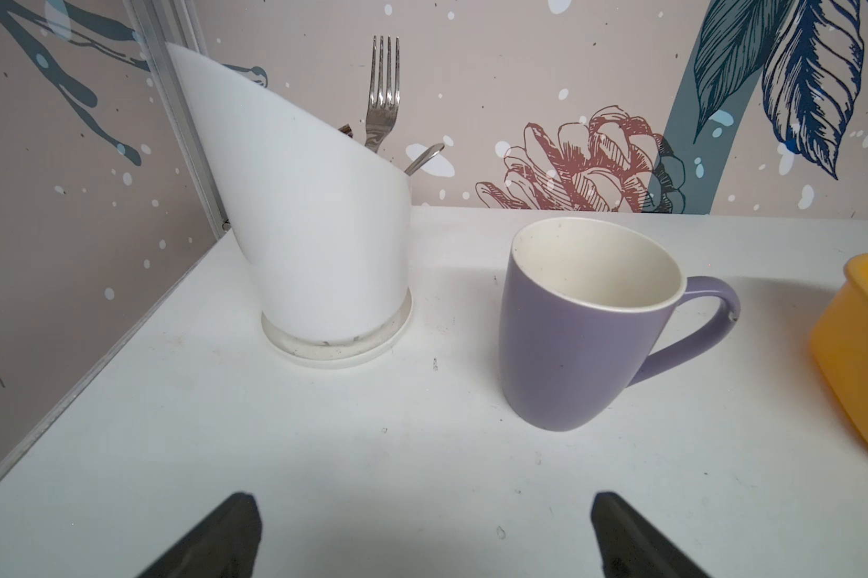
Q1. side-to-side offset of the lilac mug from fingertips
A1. 9.7 centimetres right

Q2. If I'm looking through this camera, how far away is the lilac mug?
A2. about 20.4 centimetres

